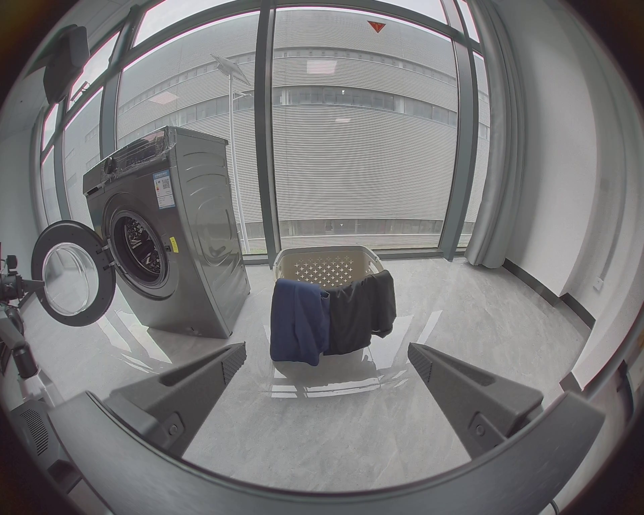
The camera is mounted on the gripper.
does the camera sit more than 300 centimeters from point (430, 207)
(yes/no) no
How much is the distance from point (428, 246) to point (369, 129)? 113.6 centimeters
Does point (265, 368) or point (369, 129) sit farther from the camera? point (369, 129)
camera to point (466, 304) distance pls 85.6 centimeters
Please estimate how far point (293, 208) lies from point (466, 304). 132.3 centimeters
Point (428, 246) vs point (293, 208), which is nearer the lens? point (293, 208)
Would point (302, 275) be more than 99 centimeters from the camera in this shot? (yes/no) no
